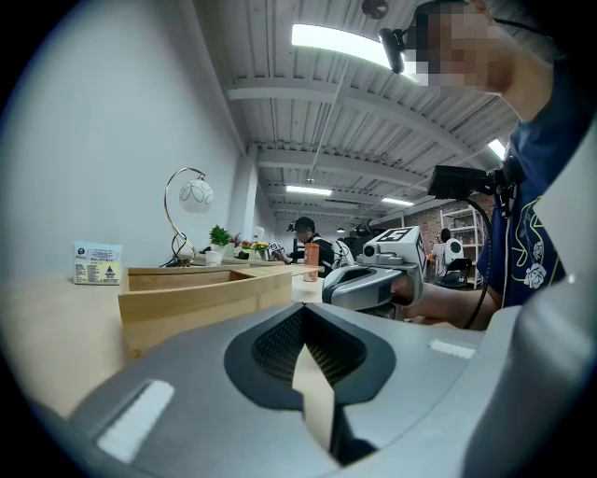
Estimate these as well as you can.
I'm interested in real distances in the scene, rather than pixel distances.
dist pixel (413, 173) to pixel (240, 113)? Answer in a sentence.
The vector from pixel (413, 173) to pixel (240, 113) has a length of 4.62 m.
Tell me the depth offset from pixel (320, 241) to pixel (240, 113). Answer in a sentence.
The depth offset of pixel (240, 113) relative to pixel (320, 241) is 0.54 m.
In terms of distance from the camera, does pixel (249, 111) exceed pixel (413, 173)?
no
